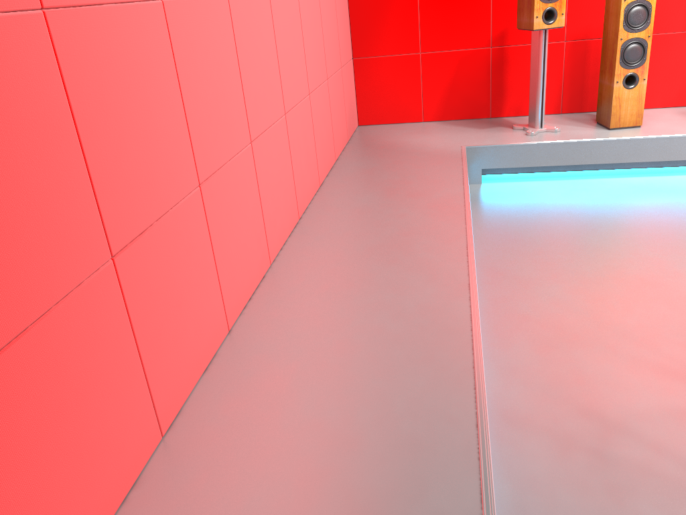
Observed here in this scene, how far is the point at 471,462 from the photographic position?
1323 millimetres

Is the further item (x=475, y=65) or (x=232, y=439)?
(x=475, y=65)

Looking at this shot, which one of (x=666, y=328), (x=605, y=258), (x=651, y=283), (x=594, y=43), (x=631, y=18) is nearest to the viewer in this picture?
(x=666, y=328)

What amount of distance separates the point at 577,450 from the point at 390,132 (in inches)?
120

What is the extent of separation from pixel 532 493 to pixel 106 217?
1247 millimetres

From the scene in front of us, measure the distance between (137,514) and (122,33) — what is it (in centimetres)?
106

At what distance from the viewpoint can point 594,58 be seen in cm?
414

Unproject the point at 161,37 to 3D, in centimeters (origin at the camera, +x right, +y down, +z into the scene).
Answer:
(-46, -56, 152)

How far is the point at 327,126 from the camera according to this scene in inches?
138

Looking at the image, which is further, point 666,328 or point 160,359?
point 666,328

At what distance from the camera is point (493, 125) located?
420 cm

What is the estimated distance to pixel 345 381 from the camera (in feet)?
5.38

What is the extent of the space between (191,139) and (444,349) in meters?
0.94

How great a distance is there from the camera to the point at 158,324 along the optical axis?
1.48 m

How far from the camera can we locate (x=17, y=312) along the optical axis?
3.30ft

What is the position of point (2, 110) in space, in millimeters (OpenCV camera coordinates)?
(-562, -242, 981)

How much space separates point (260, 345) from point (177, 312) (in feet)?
1.15

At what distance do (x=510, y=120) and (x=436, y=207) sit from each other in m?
1.84

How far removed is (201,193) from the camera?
1.75 meters

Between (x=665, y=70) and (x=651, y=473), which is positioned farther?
(x=665, y=70)

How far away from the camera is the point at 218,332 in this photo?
185cm

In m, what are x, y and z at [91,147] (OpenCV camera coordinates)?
(-0.52, -0.22, 1.22)

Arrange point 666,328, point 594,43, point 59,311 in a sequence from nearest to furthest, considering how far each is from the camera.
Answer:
point 59,311 → point 666,328 → point 594,43
